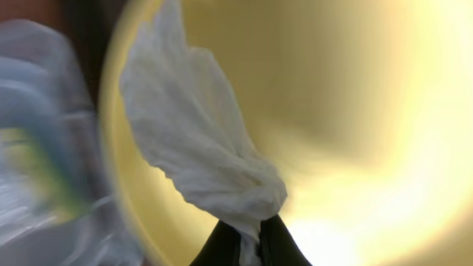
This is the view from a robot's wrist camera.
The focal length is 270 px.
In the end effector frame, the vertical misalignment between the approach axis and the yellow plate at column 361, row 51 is 4.5 cm up.
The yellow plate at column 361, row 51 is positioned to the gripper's right.
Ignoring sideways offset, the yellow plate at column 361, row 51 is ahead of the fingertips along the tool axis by 5.4 cm.
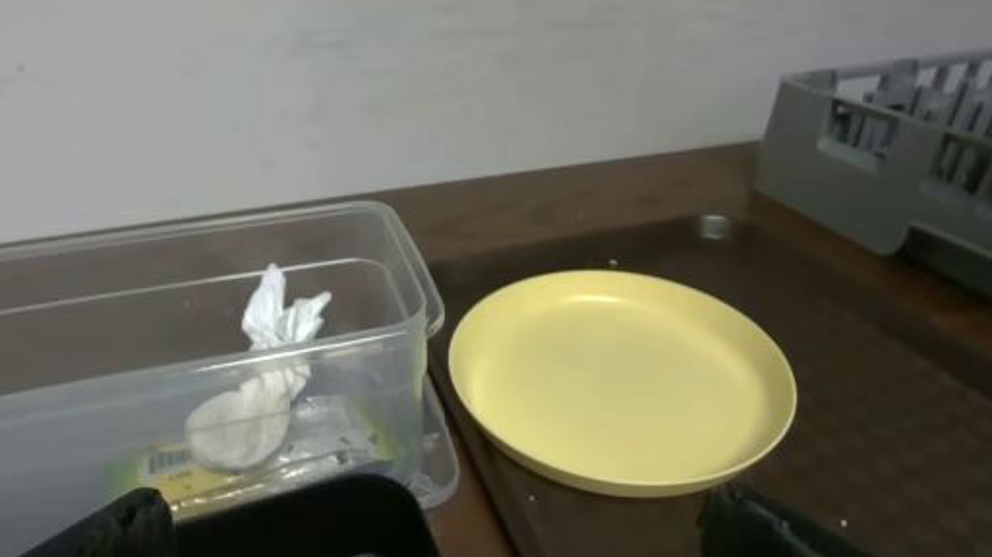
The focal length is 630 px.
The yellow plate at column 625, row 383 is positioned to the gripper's right.
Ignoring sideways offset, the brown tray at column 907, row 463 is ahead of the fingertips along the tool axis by 16.8 cm.
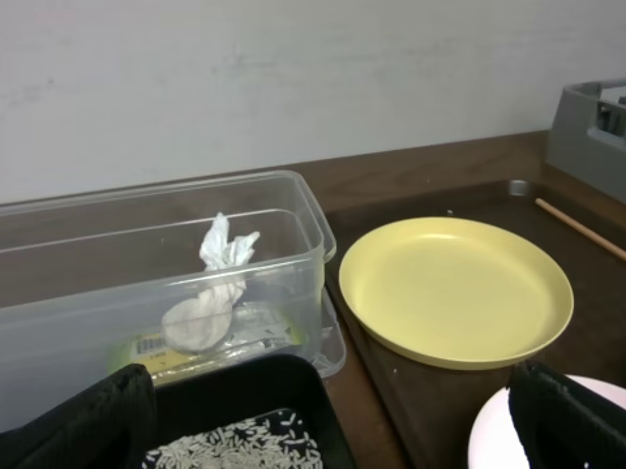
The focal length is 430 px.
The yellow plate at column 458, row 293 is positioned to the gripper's right.
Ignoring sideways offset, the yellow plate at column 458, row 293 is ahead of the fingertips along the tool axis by 22.9 cm.
